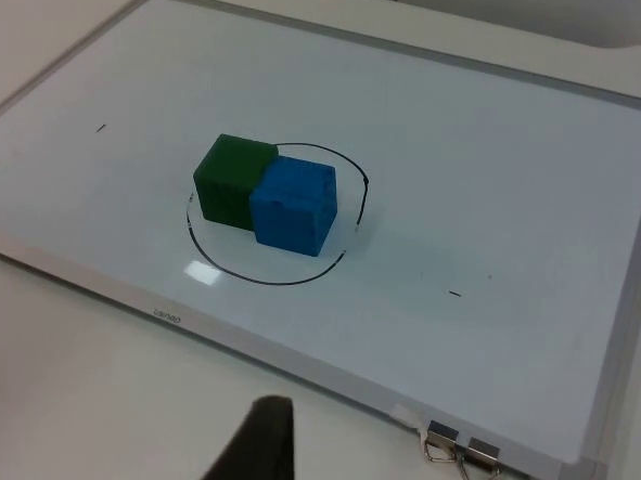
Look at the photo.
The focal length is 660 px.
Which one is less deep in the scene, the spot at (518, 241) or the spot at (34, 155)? the spot at (518, 241)
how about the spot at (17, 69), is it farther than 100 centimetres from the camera no
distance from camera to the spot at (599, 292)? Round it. 47 centimetres
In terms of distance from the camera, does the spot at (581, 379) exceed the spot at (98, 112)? no
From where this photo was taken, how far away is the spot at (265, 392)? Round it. 43 centimetres
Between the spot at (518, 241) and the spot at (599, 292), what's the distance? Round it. 7 centimetres
